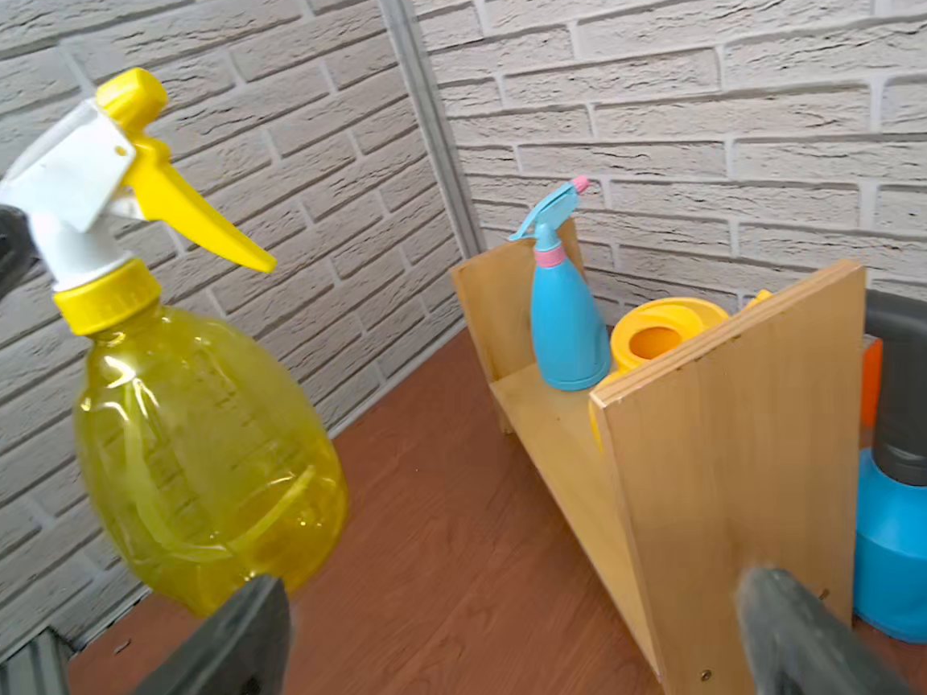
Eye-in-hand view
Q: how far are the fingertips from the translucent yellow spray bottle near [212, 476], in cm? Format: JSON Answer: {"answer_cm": 15.8}
